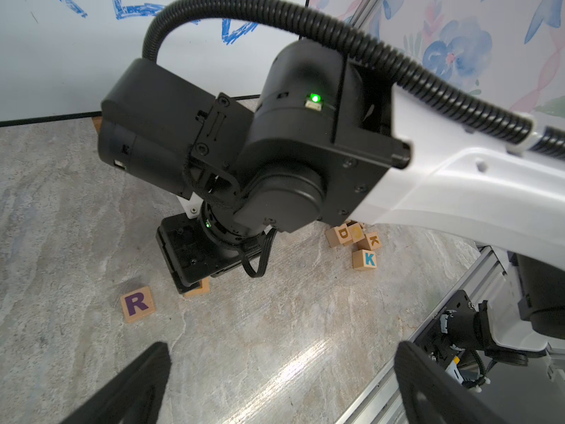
Which way should the camera pan to push the white board at (40, 56) out of the frame as quickly as possible: left or right?
a) right
b) left
Answer:
a)
If I rotate the picture 270 degrees clockwise, is the gripper above or below the block at (137, 301)?
a) below
b) above
Answer:
b)
Suppose the white board at (40, 56) and a cup placed at the exact middle of the image trade positions. Which way does the white board at (40, 56) travel, left or right?
a) left
b) right
Answer:
b)
If this photo were rotated 90 degrees counterclockwise, would the block at (137, 301) end up nearer the top or bottom?
a) top
b) bottom
Answer:
b)
